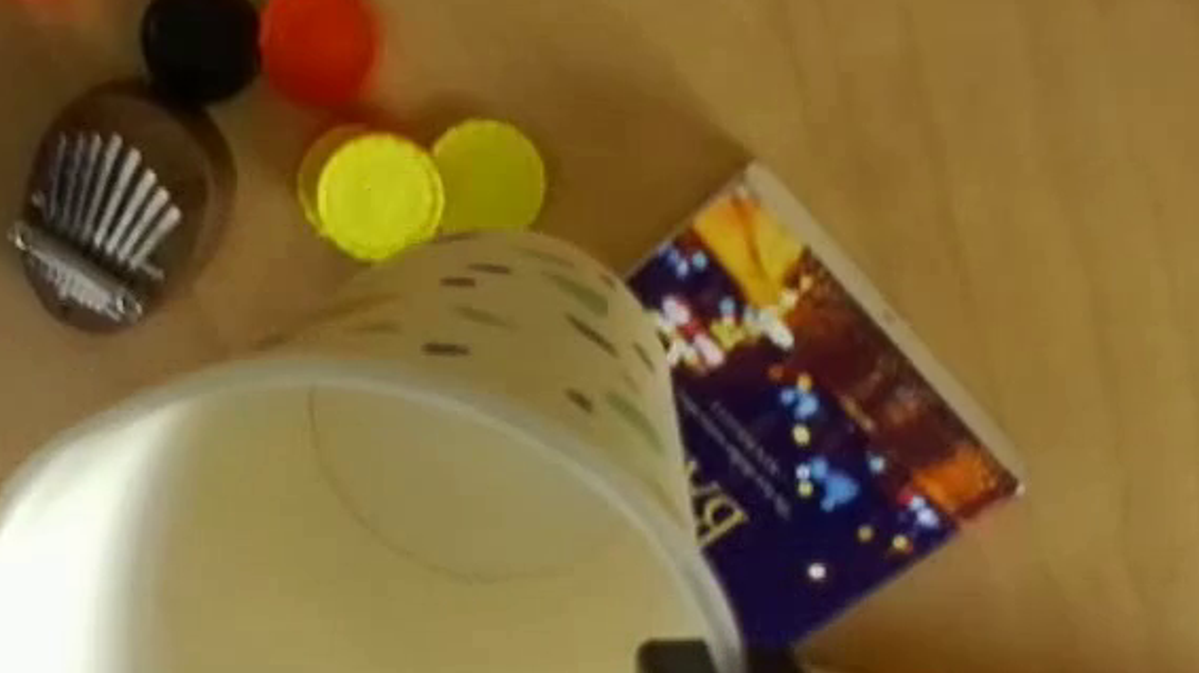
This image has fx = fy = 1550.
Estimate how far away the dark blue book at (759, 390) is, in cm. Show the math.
Real span ≈ 10.3 cm
Edge pixels: (655, 249), (899, 579)
Span in pixels = sqrt((899 - 655)^2 + (579 - 249)^2) = 410 px
Distance from the camera = focal length * real span / span in pixels = 1550 * 10.3 / 410 = 38.9 cm
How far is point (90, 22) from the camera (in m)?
0.412
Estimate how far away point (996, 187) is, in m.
0.376
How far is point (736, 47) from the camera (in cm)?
37.7
